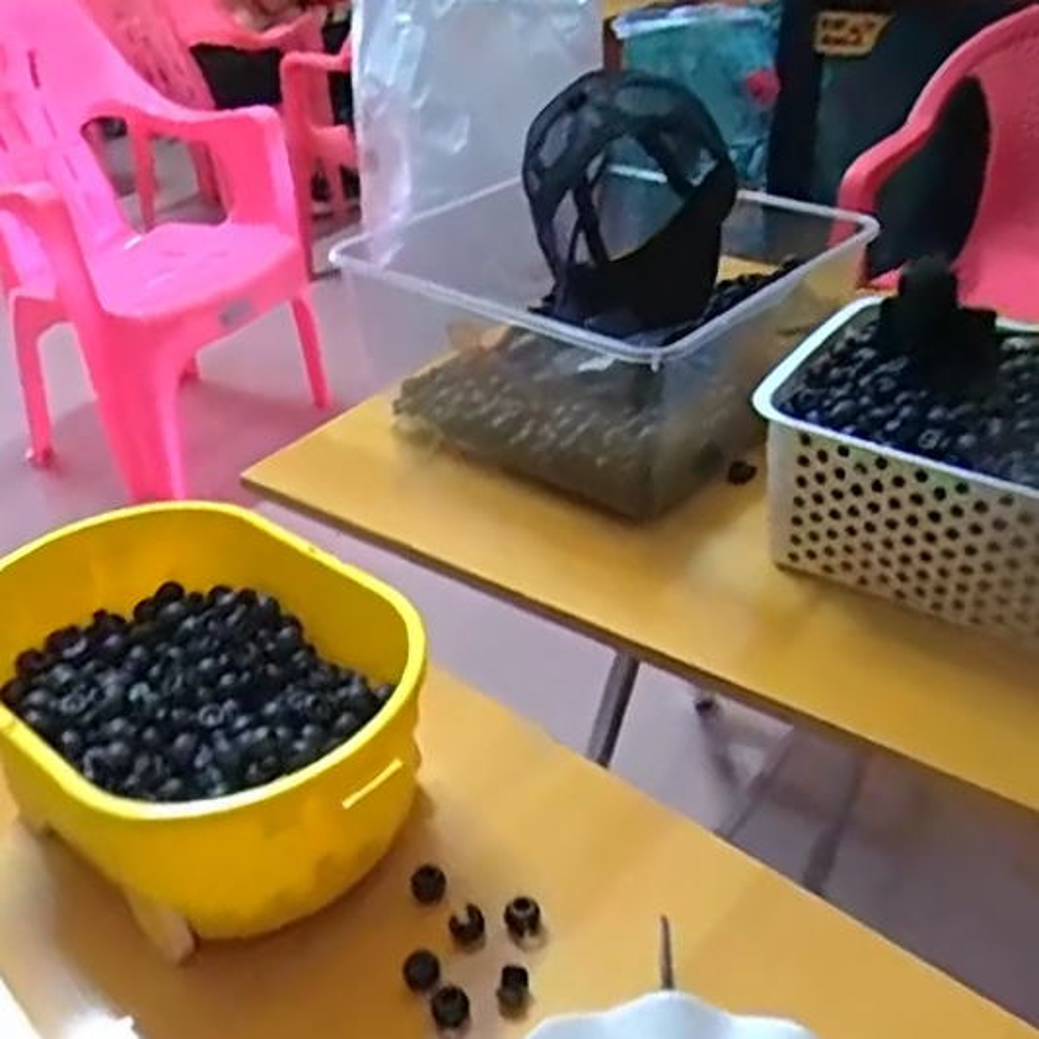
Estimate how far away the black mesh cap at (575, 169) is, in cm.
84.0
